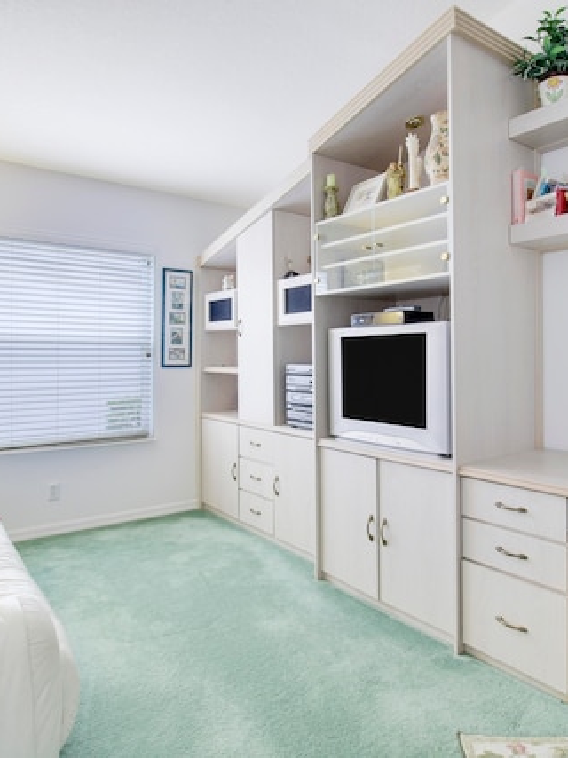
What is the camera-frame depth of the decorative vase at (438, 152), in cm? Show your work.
Edges: (436, 112), (436, 184)
Physical size across the view ≈ 30.2 cm
Size in pixels = 184 − 112 = 72 px
Focal length ≈ 500 px
Depth = focal length × physical size / size in pixels = 500 × 30.2 / 72 = 209.7 cm
